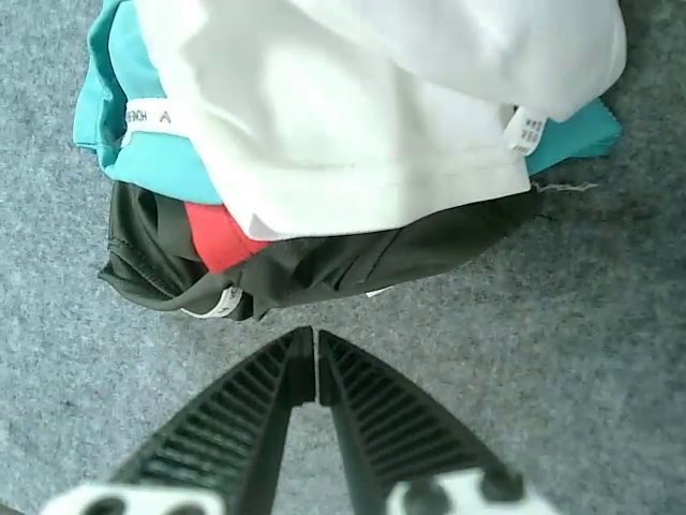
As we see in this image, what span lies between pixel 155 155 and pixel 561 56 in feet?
0.382

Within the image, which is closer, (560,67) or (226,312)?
(560,67)

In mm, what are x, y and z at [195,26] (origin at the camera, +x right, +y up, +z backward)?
(-26, 41, -86)

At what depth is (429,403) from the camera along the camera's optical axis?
0.099m

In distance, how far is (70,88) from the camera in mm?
267

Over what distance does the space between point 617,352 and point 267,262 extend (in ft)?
0.510

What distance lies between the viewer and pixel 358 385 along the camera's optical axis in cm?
10.7

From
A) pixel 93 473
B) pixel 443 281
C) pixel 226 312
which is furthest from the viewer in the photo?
pixel 93 473

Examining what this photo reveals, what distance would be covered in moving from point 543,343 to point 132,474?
17.7cm

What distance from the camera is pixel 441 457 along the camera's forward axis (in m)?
0.085

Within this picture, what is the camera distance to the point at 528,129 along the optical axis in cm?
12.8

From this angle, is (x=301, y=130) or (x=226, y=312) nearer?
(x=301, y=130)

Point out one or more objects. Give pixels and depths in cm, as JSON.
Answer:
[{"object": "black shirt", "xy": [323, 269], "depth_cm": 20.5}, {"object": "teal shirt", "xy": [113, 119], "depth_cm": 20.7}, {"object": "white shirt", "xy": [354, 107], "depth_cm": 11.6}, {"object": "red shirt", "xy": [215, 237], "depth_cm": 12.8}]

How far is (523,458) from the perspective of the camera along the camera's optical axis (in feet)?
0.697

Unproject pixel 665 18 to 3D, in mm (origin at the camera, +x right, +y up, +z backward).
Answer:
(129, 96, -191)

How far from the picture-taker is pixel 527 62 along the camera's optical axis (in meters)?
0.112

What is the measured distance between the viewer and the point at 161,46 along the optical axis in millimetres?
92

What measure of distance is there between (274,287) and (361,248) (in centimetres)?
6.8
